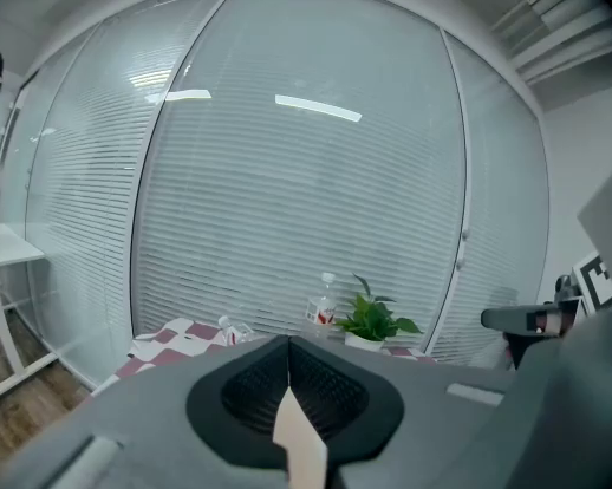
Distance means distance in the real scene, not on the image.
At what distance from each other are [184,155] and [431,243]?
810 mm

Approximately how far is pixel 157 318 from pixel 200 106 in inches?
27.43

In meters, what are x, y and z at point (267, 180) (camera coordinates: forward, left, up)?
(0.459, 0.101, 0.175)

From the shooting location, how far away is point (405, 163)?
499 millimetres

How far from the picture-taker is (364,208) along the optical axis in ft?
1.62

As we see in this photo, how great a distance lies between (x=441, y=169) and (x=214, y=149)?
0.72 m

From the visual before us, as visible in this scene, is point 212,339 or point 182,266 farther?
point 182,266

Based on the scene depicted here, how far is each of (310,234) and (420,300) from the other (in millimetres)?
435

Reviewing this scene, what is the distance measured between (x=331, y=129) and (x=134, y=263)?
0.74 m

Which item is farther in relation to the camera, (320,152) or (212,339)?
(320,152)

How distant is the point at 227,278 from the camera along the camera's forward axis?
1.532 feet

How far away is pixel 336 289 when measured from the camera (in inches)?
19.78

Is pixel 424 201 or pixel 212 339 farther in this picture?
pixel 424 201

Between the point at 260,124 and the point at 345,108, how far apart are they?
0.26 metres

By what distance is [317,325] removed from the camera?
41.0 centimetres

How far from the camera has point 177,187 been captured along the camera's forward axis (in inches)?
16.85

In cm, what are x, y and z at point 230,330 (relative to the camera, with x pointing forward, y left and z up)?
(38.5, 18.1, -21.0)

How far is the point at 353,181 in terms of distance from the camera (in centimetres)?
48.5

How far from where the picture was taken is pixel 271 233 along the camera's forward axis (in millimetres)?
471

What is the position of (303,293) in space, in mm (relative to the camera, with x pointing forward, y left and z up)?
(493, 7, -139)

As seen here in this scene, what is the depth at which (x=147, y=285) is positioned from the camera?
17.17 inches
